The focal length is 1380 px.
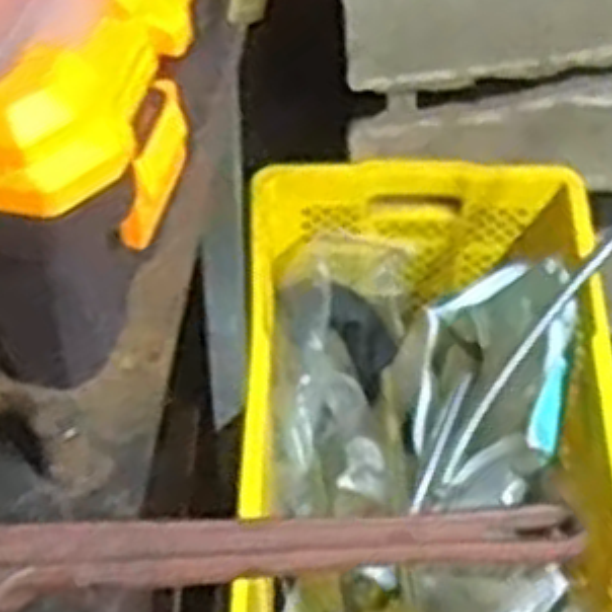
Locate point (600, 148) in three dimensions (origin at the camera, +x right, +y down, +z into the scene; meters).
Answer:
(0.307, -0.164, 1.444)

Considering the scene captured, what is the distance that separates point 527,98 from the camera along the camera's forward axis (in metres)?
1.39

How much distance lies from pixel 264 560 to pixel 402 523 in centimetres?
6.6

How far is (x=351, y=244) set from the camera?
1.42 m

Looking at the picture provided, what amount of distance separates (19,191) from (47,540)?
160 millimetres

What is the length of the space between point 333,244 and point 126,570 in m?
0.83

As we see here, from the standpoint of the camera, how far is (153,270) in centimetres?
73.2

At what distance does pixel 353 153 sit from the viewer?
54.60 inches

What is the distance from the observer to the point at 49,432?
2.065 ft

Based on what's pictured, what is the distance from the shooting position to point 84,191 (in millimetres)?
569

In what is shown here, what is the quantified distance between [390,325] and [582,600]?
38.3 centimetres

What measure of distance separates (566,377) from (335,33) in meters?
0.39

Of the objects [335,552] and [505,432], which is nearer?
[335,552]

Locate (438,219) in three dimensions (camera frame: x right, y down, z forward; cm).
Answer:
(13.5, -8.8, 141.2)

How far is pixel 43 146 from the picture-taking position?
21.67 inches

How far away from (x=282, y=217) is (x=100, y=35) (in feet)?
2.61

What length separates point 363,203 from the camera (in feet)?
4.55

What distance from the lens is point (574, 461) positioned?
50.50 inches

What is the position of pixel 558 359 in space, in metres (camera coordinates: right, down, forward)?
(0.229, 0.048, 1.263)

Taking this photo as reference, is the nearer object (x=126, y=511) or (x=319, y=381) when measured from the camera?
(x=126, y=511)
